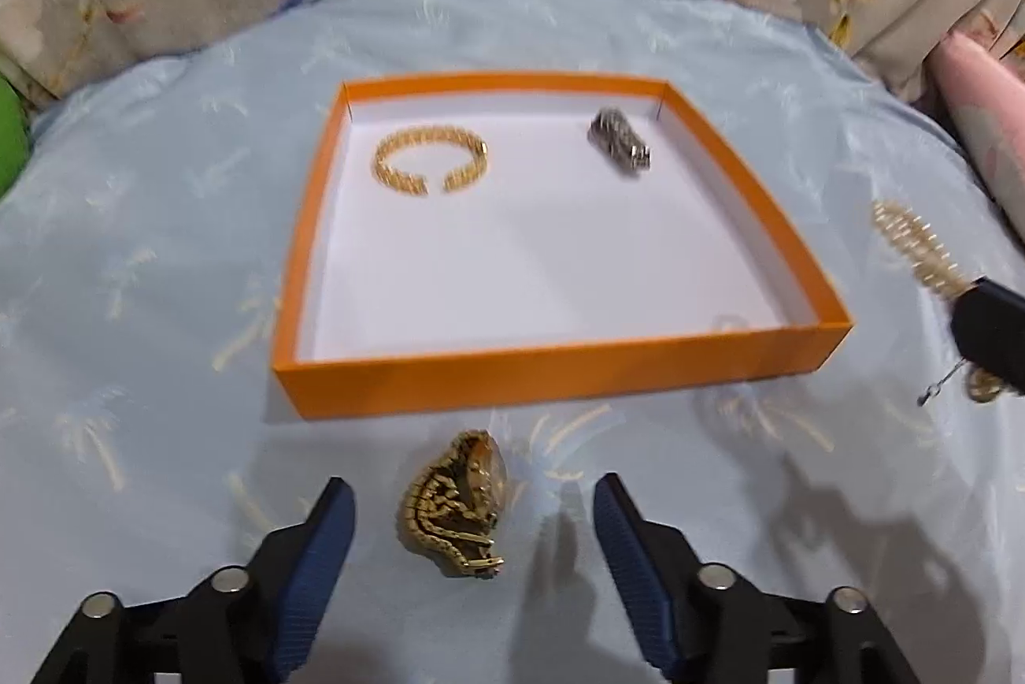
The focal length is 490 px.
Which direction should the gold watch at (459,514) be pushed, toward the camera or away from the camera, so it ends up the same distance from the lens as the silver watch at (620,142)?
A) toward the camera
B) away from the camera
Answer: B) away from the camera
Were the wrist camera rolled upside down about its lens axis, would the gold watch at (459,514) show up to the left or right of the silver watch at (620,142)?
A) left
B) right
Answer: B) right
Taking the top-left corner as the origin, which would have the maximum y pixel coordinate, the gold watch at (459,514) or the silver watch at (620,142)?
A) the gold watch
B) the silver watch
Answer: A) the gold watch
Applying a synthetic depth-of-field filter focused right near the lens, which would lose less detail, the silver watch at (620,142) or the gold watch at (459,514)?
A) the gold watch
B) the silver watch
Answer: A) the gold watch
